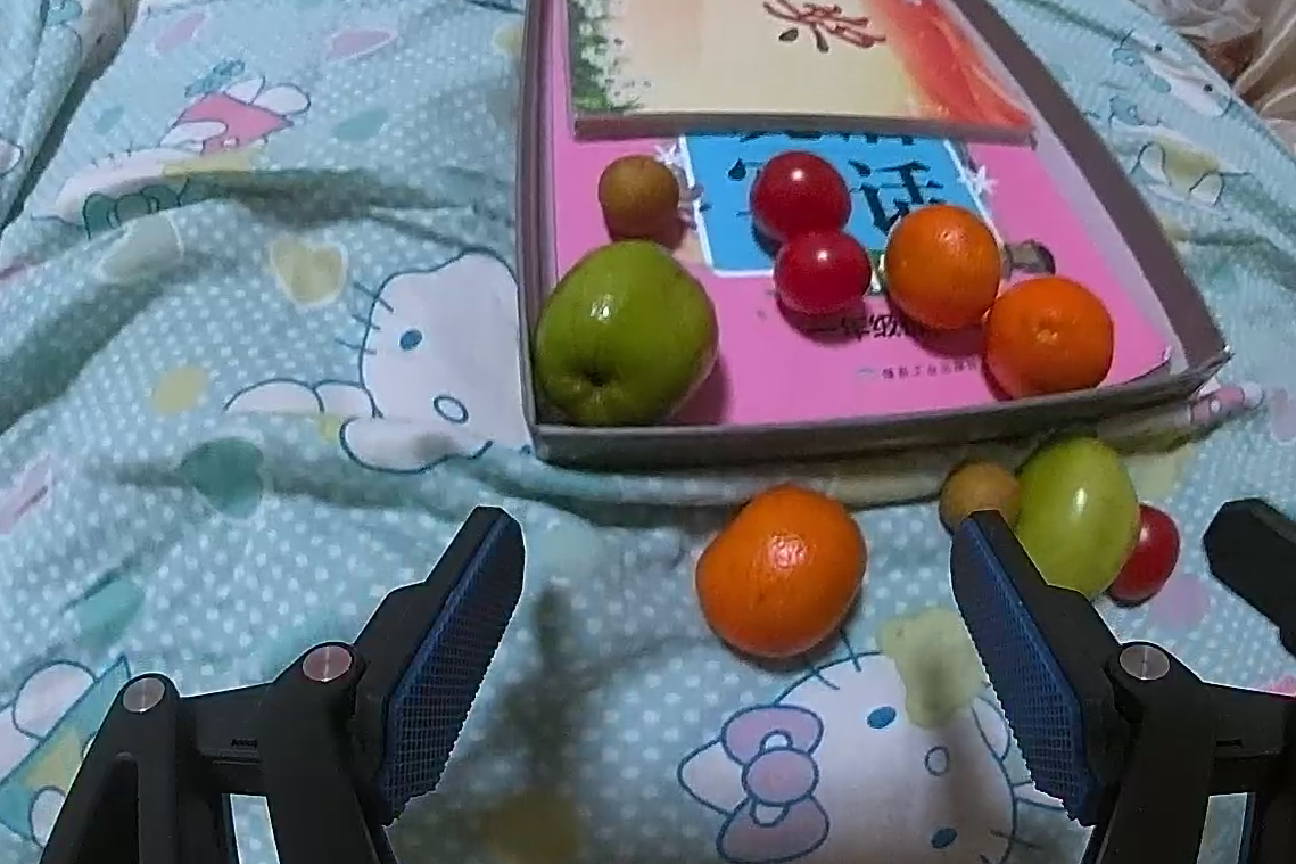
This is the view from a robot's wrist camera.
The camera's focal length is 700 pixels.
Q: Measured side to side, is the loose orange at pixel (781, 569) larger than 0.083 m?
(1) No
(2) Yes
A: (1)
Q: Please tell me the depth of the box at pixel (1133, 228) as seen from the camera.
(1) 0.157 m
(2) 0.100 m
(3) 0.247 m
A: (3)
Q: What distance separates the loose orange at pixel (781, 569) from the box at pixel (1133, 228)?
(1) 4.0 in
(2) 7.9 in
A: (2)
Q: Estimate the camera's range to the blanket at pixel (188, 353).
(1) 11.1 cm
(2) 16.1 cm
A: (2)
